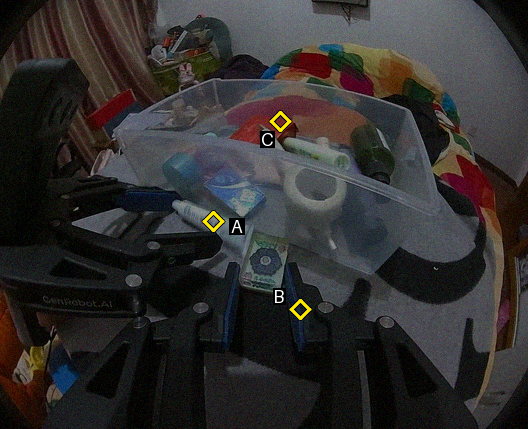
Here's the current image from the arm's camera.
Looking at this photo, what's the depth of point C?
208 millimeters

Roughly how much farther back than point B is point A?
64 millimeters

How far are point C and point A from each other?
141 millimeters

